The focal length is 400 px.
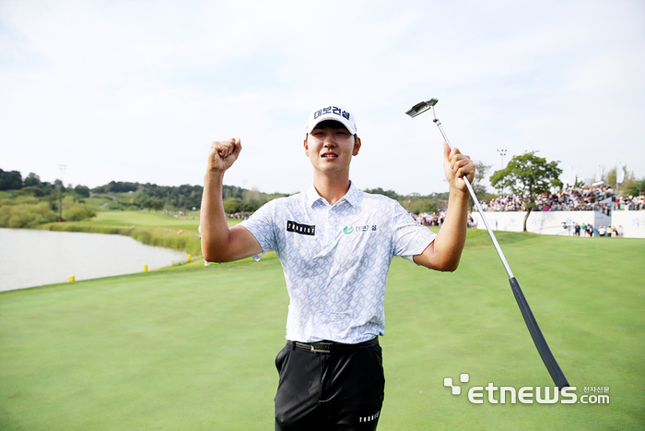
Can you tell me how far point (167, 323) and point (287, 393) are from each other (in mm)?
5736

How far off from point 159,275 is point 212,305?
17.6 feet

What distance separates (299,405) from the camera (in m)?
1.94

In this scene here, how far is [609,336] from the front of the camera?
5.96 metres

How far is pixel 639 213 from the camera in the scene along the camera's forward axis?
89.9ft

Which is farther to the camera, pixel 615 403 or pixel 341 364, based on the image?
pixel 615 403

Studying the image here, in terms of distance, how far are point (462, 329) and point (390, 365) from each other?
82.2 inches

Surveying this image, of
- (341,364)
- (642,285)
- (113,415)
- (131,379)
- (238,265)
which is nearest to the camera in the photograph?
(341,364)

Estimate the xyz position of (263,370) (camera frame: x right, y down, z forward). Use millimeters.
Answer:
(-717, 1897, 4887)

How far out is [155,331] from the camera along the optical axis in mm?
6551

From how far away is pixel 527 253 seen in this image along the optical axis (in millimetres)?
14953

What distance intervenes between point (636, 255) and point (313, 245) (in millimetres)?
15345

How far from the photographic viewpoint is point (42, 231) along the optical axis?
2699 inches

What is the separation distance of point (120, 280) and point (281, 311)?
663 cm

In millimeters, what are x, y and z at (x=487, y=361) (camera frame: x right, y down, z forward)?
(2139, 1883, 5156)

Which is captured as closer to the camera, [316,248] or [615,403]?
[316,248]

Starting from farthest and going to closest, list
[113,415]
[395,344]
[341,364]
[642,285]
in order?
1. [642,285]
2. [395,344]
3. [113,415]
4. [341,364]

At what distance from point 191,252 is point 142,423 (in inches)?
1382

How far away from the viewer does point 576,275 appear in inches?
414

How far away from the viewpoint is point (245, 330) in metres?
6.50

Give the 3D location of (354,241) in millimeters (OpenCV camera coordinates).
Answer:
(160, 130, 2004)

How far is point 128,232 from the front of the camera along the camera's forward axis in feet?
196

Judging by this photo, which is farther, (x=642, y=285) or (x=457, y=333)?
(x=642, y=285)
